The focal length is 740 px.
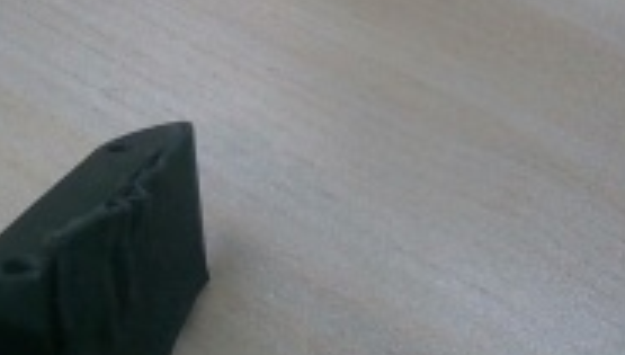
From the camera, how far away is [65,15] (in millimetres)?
130

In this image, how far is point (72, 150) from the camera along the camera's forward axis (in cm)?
11.9

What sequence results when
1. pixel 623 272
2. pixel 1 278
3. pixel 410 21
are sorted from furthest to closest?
pixel 410 21 > pixel 623 272 > pixel 1 278

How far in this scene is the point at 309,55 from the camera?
0.396ft

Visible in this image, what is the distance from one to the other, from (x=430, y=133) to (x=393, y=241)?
0.018 metres

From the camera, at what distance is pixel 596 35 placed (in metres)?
0.115

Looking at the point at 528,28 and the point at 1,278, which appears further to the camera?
the point at 528,28

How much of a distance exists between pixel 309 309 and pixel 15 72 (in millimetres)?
64

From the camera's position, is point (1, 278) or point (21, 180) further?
point (21, 180)

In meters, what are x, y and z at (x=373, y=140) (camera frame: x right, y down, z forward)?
(0.010, -0.006, 0.113)

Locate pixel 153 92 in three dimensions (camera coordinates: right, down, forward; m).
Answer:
(-0.025, -0.014, 0.122)

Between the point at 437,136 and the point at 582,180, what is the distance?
0.075 feet

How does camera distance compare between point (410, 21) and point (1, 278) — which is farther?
point (410, 21)

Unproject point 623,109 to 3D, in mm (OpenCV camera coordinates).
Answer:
(49, -10, 109)

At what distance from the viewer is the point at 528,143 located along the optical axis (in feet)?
0.358

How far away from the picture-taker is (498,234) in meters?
0.104

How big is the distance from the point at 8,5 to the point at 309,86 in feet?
0.184

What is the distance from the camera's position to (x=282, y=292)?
10.5 centimetres

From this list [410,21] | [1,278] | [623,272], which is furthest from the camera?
[410,21]

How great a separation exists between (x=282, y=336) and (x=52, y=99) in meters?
0.055

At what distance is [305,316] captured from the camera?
10.4 centimetres

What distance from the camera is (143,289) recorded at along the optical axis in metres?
0.080
